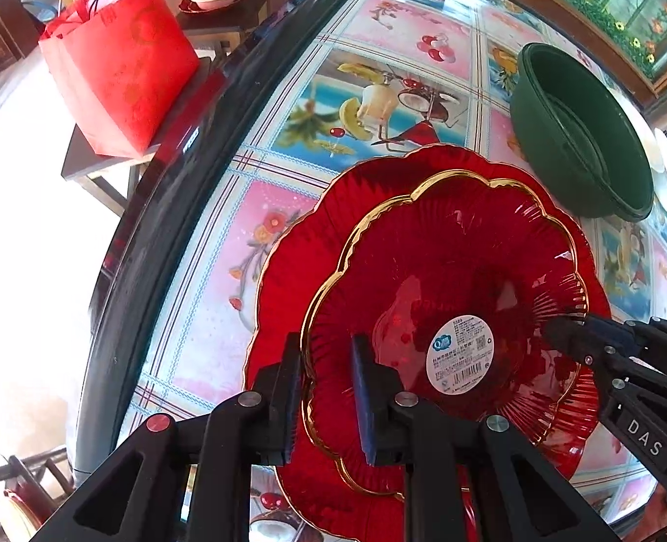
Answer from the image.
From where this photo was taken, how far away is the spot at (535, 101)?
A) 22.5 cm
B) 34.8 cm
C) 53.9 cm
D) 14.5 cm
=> D
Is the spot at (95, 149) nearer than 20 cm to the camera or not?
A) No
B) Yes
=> A
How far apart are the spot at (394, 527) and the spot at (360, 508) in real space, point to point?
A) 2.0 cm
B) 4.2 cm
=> A
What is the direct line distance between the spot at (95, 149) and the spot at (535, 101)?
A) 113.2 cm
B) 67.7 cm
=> B
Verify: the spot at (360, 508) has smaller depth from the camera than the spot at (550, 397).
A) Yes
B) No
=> A
